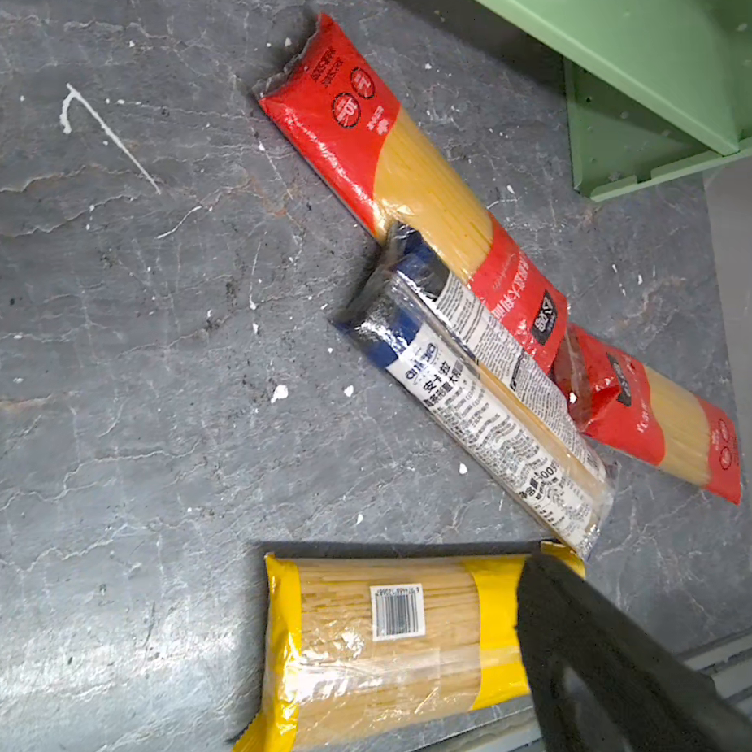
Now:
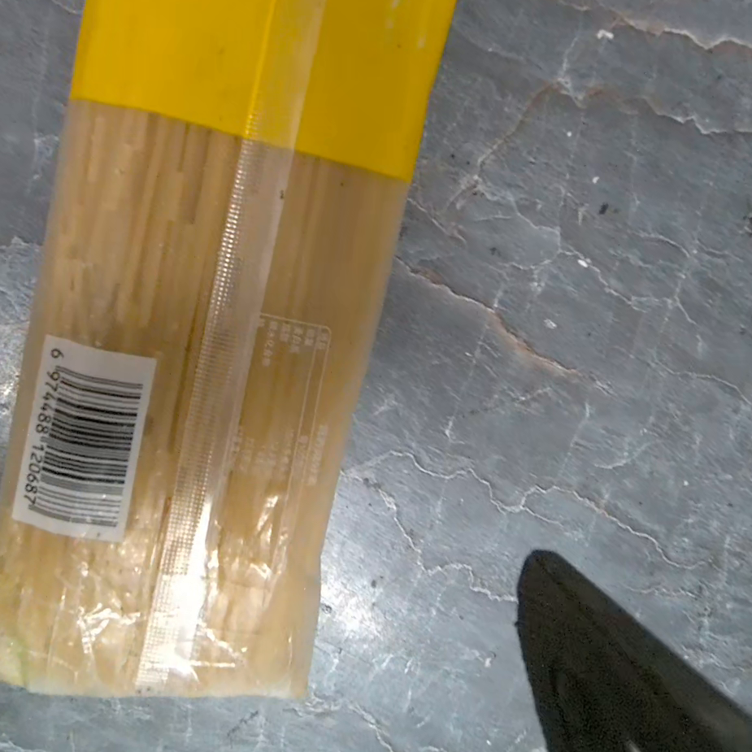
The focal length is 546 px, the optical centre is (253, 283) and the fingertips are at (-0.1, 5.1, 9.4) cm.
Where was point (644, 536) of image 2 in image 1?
[153, 453]
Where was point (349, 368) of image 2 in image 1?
out of view
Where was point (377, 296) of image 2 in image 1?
out of view
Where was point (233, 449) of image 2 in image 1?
out of view
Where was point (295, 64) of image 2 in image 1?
out of view
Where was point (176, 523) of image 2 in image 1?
out of view
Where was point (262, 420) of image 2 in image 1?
out of view
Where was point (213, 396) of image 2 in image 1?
out of view
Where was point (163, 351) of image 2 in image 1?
out of view
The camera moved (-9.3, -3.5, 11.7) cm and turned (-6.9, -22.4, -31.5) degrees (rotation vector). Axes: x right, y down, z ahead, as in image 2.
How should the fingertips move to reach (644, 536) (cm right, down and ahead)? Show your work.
In image 1: (153, 453)
Lens distortion: small
With the camera's turn undone = (153, 453) rotated by (6.9, 22.4, 31.5) degrees = (305, 366)
Shift in x = 305 - 644 = -339 px
Pixels from centre = 305 - 253 = 52 px
Depth = (focal length × move right - pixels from centre × move ahead) / shift = (546 × (-9.3) - 52 × 11.7) / (-339) = (-5077.8 - 608.4) / (-339) = -5686.2 / (-339) = 16.8 cm
Right of the camera ≈ 12.0 cm
Down from the camera ≈ 7.3 cm
Offset = (right, down, depth) - fingertips = (12.0, 7.3, 16.8) - (-0.1, 5.1, 9.4) = (12.1, 2.2, 7.4) cm
Would the fingertips close on that exact spot? no
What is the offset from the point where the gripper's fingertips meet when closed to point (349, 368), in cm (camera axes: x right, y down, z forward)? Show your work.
In image 1: out of view, so can't triangulate
Estimated depth ≈ 12.6 cm
Right of the camera ≈ 2.2 cm
Down from the camera ≈ 1.8 cm
Offset = (right, down, depth) - fingertips = (2.2, 1.8, 12.6) - (-0.1, 5.1, 9.4) = (2.3, -3.3, 3.2) cm
Would the fingertips close on that exact spot? no
